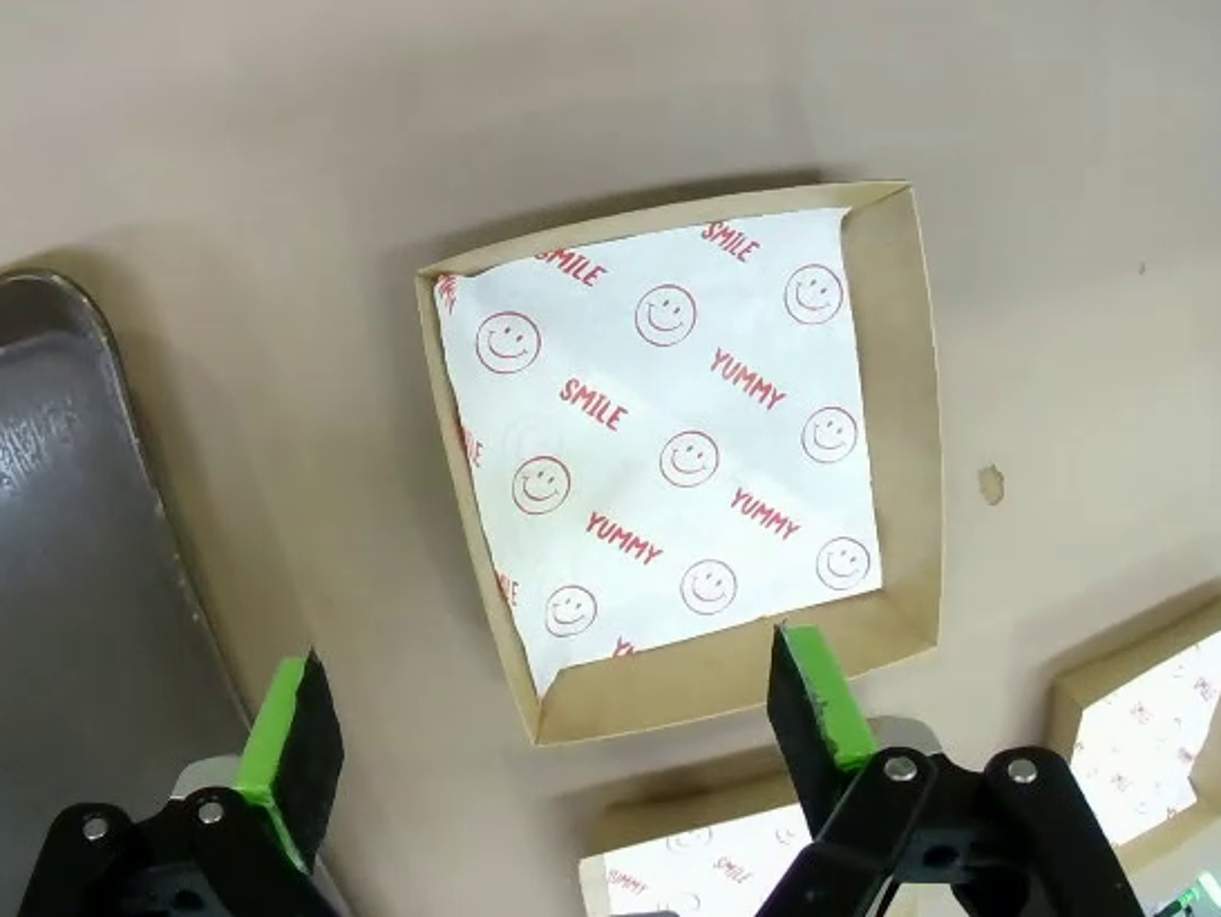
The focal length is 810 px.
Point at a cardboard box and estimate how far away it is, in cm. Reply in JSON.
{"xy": [710, 674], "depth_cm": 24.5}
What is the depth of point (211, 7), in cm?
20.2
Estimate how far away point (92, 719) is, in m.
0.247
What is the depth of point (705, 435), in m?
0.241
